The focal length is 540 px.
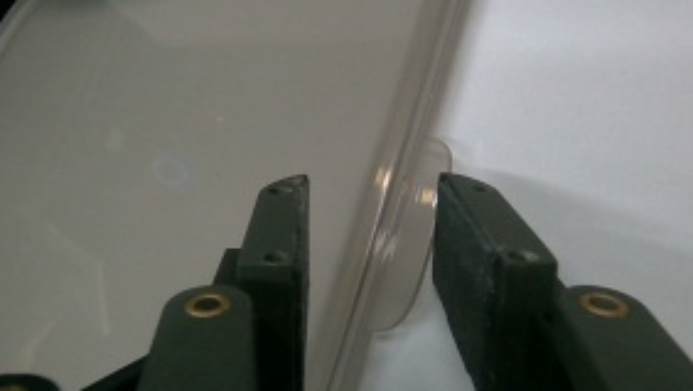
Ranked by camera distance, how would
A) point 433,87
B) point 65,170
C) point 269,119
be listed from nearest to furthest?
point 433,87, point 269,119, point 65,170

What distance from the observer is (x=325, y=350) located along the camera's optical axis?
0.379 ft

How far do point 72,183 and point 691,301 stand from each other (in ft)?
0.707

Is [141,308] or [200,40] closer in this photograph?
[141,308]

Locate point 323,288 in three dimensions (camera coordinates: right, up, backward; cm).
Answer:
(-0.5, -2.2, -12.3)

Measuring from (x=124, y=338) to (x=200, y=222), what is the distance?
42mm

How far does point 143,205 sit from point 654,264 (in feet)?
0.504

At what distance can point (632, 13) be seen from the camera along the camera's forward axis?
4.45 inches

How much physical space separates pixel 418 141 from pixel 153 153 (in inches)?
4.32

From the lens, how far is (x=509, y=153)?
0.376 feet

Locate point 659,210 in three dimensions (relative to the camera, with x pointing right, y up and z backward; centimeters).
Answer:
(5.5, -0.3, -9.5)

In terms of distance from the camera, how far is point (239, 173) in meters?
0.162

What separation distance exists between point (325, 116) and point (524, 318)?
8.8 centimetres

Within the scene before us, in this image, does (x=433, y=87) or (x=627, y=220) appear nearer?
(x=627, y=220)

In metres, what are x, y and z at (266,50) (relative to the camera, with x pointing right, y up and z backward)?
(-0.027, 0.048, -0.177)

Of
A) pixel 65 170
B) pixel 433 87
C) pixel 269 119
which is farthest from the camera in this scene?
pixel 65 170

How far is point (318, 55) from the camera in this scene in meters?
0.160

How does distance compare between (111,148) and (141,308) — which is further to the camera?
(111,148)

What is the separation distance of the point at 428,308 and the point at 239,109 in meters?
0.097

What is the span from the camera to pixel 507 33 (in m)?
0.128

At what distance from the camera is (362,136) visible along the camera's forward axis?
13.7 cm

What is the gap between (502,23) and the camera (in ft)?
0.426

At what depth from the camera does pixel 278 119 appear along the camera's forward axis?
16.0cm
